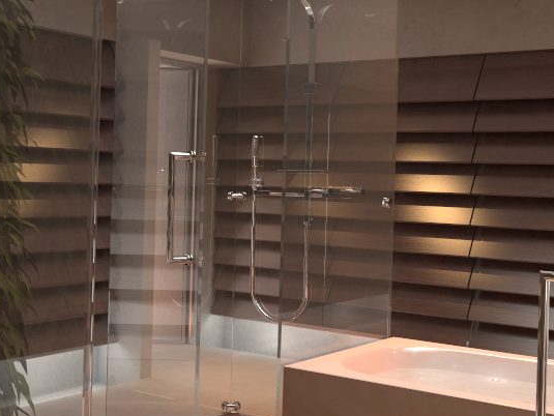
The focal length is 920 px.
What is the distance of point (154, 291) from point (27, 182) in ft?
5.95

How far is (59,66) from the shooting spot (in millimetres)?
1817

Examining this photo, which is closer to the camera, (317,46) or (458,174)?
(317,46)

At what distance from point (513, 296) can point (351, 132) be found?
2.18m

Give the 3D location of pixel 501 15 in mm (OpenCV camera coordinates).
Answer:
(1343, -1158, 5560)

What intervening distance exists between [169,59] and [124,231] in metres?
0.79

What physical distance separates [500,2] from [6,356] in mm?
4511

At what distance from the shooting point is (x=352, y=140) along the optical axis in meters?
3.87

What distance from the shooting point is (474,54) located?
18.7 feet

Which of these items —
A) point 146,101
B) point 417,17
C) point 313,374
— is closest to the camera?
point 313,374

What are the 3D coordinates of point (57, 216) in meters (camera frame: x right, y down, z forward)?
(-0.44, 0.02, 1.83)

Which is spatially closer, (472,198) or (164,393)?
(164,393)

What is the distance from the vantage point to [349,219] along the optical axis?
12.7 ft

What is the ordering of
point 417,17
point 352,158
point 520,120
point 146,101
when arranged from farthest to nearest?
1. point 417,17
2. point 520,120
3. point 352,158
4. point 146,101

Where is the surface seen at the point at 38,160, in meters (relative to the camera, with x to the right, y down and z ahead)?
(-0.47, -0.09, 1.78)

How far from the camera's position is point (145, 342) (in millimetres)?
3609

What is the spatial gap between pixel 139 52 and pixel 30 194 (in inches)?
79.6

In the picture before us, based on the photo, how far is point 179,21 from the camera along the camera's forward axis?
133 inches

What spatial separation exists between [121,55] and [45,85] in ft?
6.98

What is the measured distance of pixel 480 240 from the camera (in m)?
5.63

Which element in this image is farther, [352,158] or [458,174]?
[458,174]

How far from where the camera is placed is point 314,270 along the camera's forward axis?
144 inches

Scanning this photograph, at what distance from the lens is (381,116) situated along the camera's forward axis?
13.4 ft
